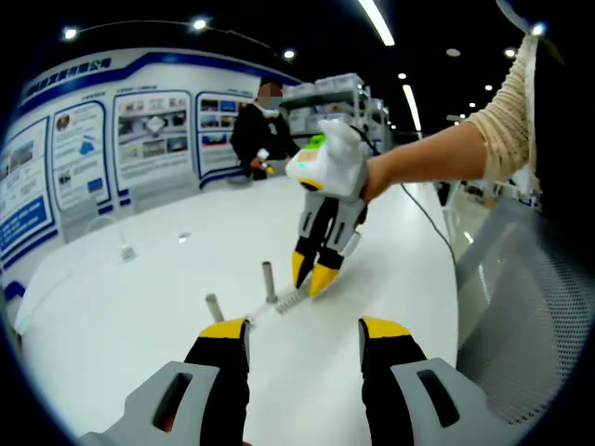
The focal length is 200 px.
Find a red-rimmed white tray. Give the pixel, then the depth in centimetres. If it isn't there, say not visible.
not visible
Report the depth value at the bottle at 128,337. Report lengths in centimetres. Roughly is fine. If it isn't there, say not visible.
not visible
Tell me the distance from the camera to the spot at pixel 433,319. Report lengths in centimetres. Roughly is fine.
19 cm
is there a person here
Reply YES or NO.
YES
